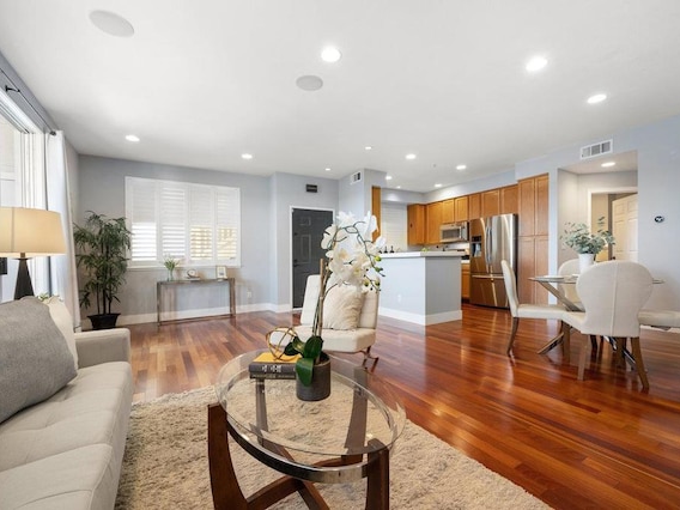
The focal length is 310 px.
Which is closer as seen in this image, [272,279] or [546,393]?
[546,393]

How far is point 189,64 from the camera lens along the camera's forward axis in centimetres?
256

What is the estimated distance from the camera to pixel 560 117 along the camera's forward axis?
3.59 meters

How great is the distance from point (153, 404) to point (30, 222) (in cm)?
140

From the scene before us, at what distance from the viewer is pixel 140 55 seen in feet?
7.99

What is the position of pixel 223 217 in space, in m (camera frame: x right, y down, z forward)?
(-2.14, -0.69, 5.71)

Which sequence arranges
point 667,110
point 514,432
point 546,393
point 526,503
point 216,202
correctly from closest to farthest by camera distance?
point 526,503, point 514,432, point 546,393, point 667,110, point 216,202

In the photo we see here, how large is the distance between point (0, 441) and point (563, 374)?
134 inches

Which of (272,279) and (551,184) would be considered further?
(272,279)

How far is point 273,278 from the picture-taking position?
5952mm

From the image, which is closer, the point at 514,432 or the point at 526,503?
the point at 526,503

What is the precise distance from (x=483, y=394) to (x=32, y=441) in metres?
2.43

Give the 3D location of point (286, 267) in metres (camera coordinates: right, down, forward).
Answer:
(-1.01, 0.24, 5.90)

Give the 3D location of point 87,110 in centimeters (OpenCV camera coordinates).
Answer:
(-269, -154, 333)

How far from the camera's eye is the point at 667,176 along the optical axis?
3774mm

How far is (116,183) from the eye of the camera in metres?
4.93

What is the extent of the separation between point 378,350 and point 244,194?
4031 mm

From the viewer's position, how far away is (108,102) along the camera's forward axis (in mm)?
3154

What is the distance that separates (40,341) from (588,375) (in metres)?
3.63

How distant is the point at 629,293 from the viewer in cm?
225

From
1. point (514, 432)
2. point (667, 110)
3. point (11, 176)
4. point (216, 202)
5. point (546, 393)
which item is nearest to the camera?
point (514, 432)

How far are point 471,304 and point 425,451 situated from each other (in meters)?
5.46

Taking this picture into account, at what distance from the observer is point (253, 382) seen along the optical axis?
140 centimetres
